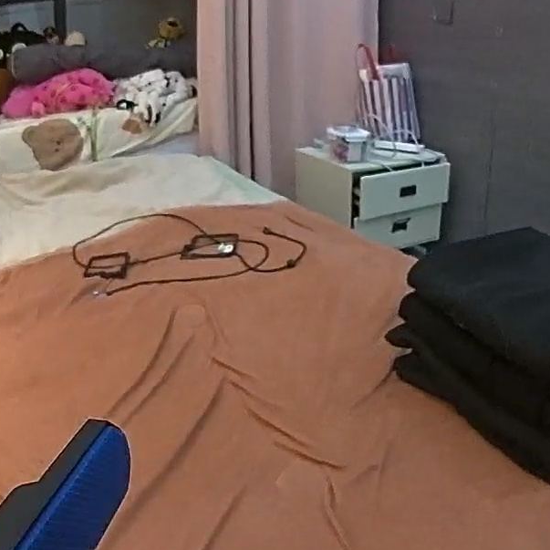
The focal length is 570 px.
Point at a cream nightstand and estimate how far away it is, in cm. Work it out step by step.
Position in the image: (394, 201)
Edges: (296, 195), (446, 200)
Span in the image = sqrt((446 - 296)^2 + (200 - 195)^2) = 150 px
True span ≈ 52.0 cm
Depth = focal length * true span / span in the image = 570 * 52.0 / 150 = 197.6 cm
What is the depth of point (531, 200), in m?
1.737
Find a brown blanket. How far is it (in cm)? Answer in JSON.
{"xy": [317, 530], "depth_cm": 47.9}
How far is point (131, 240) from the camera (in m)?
1.073
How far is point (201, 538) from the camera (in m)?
0.457
